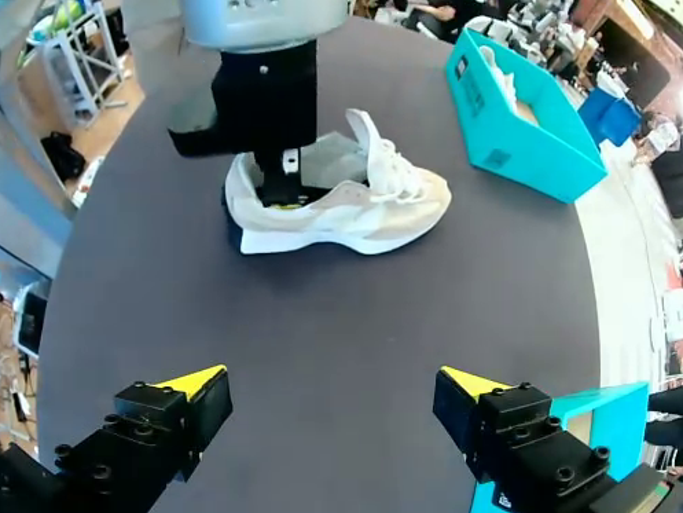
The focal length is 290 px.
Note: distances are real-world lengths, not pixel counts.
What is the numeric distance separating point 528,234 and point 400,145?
280 millimetres

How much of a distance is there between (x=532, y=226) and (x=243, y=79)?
524 millimetres

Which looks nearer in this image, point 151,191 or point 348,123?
point 151,191

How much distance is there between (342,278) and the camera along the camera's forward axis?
353 mm

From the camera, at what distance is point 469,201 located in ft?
1.448

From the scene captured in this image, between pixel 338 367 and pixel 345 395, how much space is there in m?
0.033

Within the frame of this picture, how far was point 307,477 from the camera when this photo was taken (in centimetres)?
25.6

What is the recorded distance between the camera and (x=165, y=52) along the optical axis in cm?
59.7

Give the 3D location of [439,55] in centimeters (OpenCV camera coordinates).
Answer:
(28.3, -57.8, 65.1)

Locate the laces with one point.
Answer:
[386,156]

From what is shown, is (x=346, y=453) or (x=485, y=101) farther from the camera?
(x=485, y=101)

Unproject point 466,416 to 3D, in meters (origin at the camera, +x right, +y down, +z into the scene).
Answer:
(0.043, 0.054, 0.081)

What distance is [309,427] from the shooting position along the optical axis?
0.921 ft

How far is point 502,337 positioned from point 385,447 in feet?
0.738

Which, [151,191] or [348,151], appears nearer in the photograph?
[348,151]

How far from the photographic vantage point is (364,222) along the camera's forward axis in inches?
12.76

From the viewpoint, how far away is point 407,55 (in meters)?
0.610

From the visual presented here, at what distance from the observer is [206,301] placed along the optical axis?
31.1 centimetres
